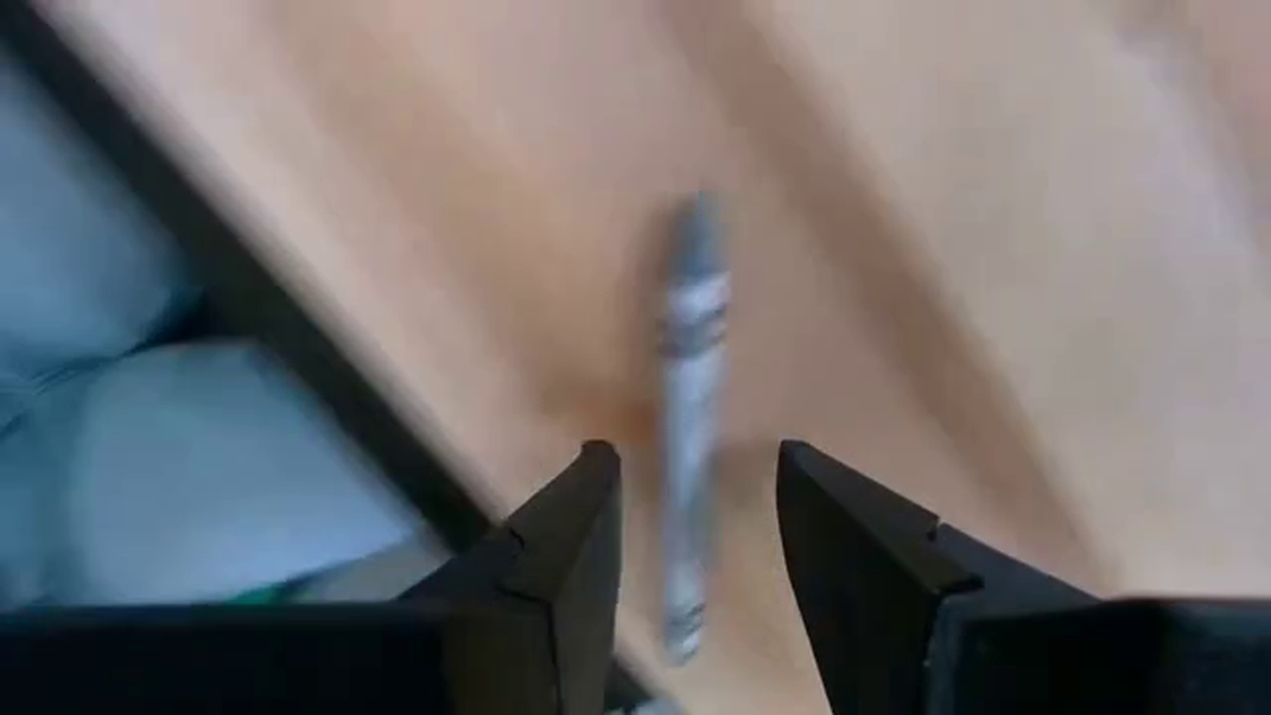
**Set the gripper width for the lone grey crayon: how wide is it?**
Close to 1.0cm.

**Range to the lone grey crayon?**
10.9cm, roughly.

